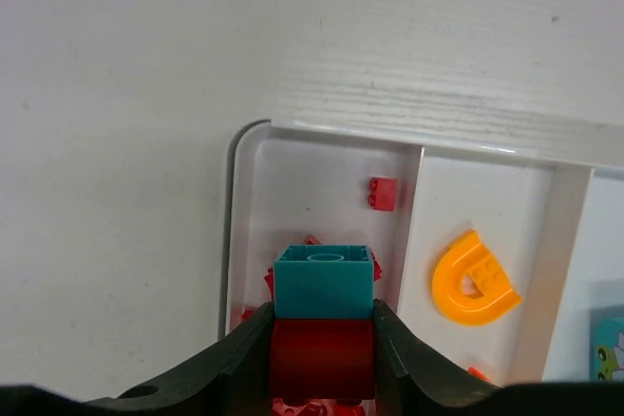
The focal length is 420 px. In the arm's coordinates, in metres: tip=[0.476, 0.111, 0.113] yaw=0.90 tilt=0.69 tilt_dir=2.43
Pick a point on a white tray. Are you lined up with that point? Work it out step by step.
White tray: at (604, 231)
Spot straight below the gripper: (325, 310)
Offset right in the picture ≈ 0.154 m
Offset up in the picture ≈ 0.016 m
Picture right, in the arm's axes = (cos(yaw), sin(yaw)) = (cos(0.90), sin(0.90)) = (0.622, 0.783)
Picture up, in the arm's axes = (-sin(yaw), cos(yaw)) = (-0.783, 0.622)
Move = offset right × picture right + offset up × picture up = 0.154 × (0.622, 0.783) + 0.016 × (-0.783, 0.622) = (0.083, 0.131) m
Goal = tip + move = (0.476, 0.111) + (0.083, 0.131) = (0.559, 0.242) m
Length of the move = √(0.083² + 0.131²) = 0.155 m
Lined up (within 0.02 m)? 0.155 ≥ 0.02, so no
